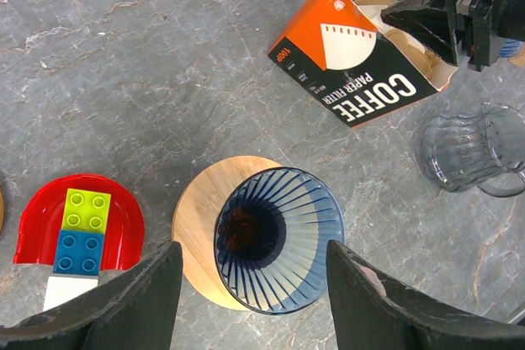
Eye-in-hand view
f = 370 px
can u tell if the red plastic arch near x=42, y=216 is left or right of gripper
=> Left.
Along the approach direction, how far is the red plastic arch near x=42, y=216 past the fingertips?
=> About 97 millimetres.
